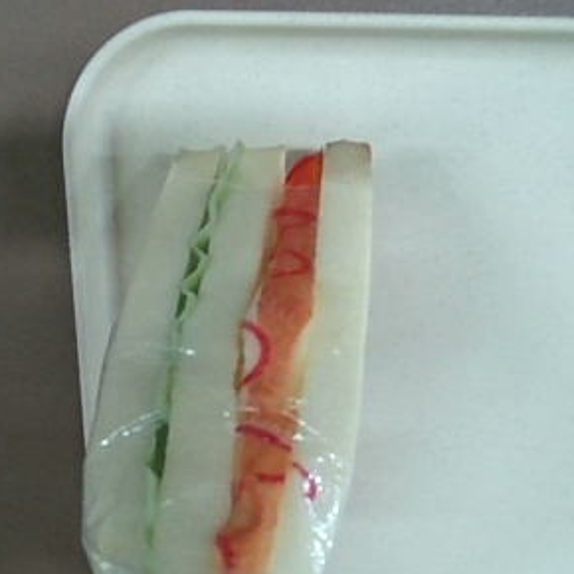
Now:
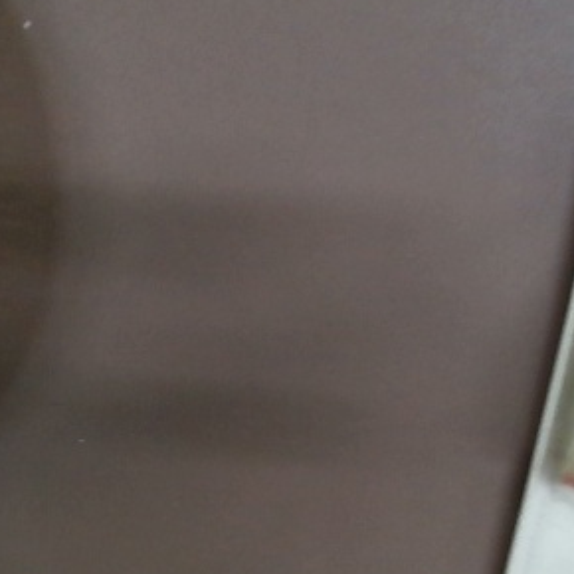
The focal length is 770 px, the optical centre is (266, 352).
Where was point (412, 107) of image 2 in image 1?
out of view
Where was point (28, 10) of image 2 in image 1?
out of view
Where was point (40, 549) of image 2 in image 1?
out of view
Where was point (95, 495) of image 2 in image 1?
out of view
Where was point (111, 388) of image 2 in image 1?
out of view
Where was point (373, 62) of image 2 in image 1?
out of view
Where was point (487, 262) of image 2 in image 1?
out of view
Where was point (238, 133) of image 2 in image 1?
out of view
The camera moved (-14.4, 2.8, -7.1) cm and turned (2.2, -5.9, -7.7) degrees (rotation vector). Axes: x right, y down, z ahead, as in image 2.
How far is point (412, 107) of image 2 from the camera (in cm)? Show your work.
Match in image 1: out of view, so can't triangulate
Depth by eye ≈ 28.9 cm
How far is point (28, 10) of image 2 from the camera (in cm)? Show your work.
Match in image 1: out of view, so can't triangulate
Depth by eye ≈ 30.2 cm
